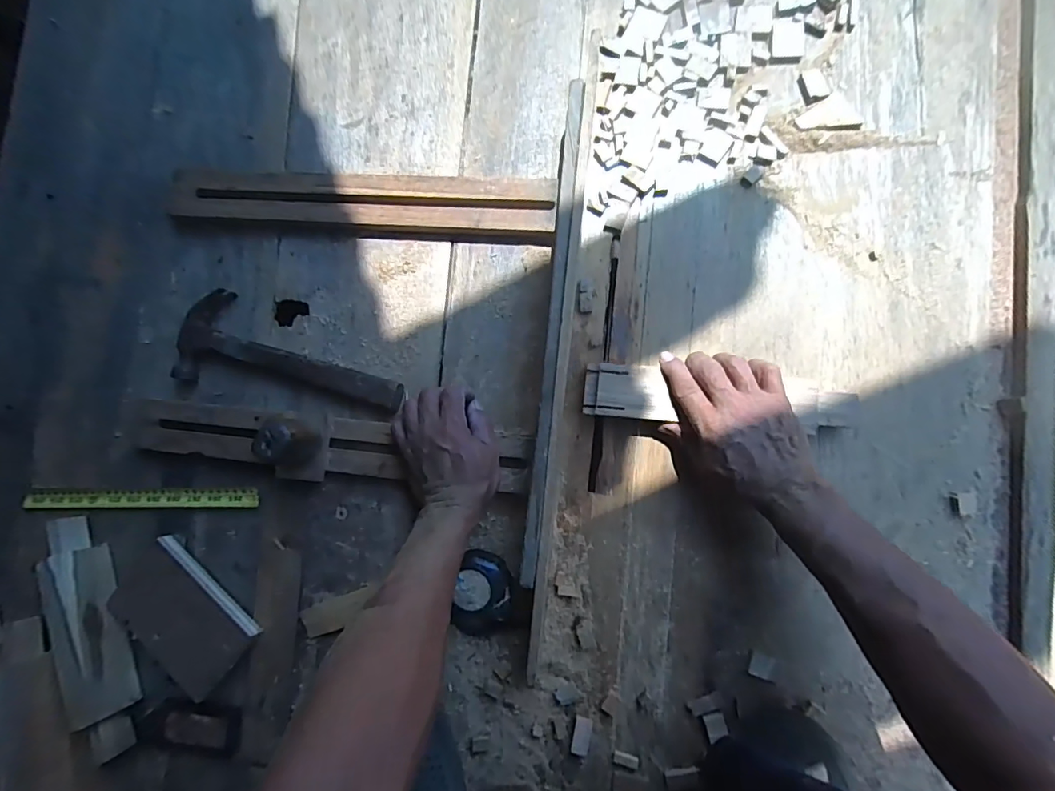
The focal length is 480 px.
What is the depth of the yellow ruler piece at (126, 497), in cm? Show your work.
Edges: (23, 500), (259, 498)
True size across the view ≈ 26.9 cm
Size in the image = sqrt((259 - 23)^2 + (500 - 498)^2) = 236 px
Distance = focal length * true size / size in the image = 480 * 26.9 / 236 = 54.7 cm
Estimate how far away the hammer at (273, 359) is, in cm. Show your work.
Edges: (177, 351), (403, 384)
True size across the view ≈ 25.2 cm
Size in the image = sqrt((403 - 177)^2 + (384 - 351)^2) = 228 px
Distance = focal length * true size / size in the image = 480 * 25.2 / 228 = 53.1 cm
